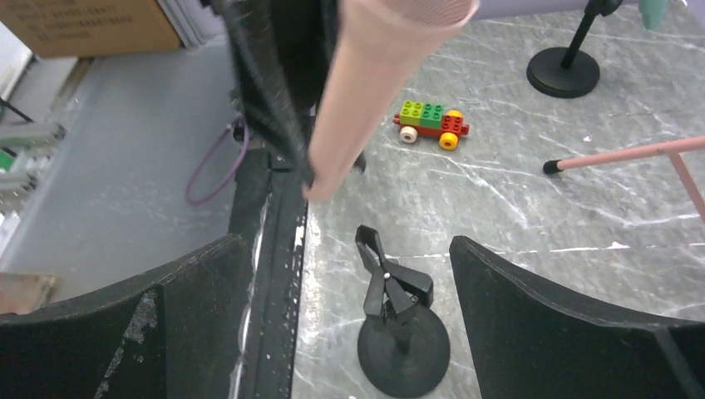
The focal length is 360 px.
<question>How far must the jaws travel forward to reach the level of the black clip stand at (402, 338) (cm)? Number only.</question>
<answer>5.7</answer>
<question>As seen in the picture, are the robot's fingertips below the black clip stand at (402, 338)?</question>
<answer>no</answer>
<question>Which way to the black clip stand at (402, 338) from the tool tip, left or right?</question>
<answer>right</answer>
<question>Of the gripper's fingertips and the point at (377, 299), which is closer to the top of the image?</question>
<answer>the gripper's fingertips</answer>
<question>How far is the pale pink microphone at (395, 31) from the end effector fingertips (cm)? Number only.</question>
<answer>8.2</answer>
